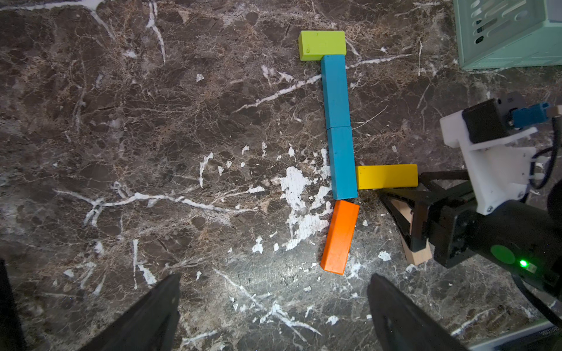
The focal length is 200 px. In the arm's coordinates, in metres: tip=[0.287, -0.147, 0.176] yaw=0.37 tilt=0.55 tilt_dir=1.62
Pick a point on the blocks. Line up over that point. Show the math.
Blocks: pixel (340, 161)
Going straight down, the gripper lands at: (250, 223)
Gap right in the image: about 0.117 m
Gap up in the image: about 0.077 m
Image right, in the arm's axes = (cos(yaw), sin(yaw)) = (cos(0.37), sin(0.37)) = (0.932, 0.362)
Image up, in the arm's axes = (-sin(yaw), cos(yaw)) = (-0.362, 0.932)
Move = gap right * image right + gap up * image up = 0.117 * (0.932, 0.362) + 0.077 * (-0.362, 0.932) = (0.081, 0.114) m
Target = tip + move = (0.287, -0.147) + (0.081, 0.114) = (0.368, -0.033) m
Length of the move = sqrt(0.081^2 + 0.114^2) = 0.140 m
Lined up before moving (within 0.02 m)? 0.140 >= 0.02, so no
